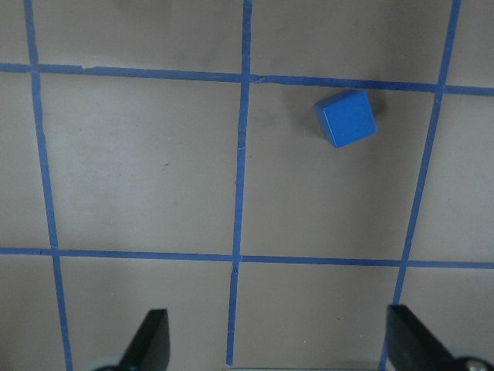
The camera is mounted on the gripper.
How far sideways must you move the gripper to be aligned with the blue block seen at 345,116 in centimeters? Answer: right by 9.2 centimetres
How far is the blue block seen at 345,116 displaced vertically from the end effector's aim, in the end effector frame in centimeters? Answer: up by 10.7 centimetres
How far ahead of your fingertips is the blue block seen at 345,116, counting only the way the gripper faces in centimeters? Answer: 24.3 centimetres
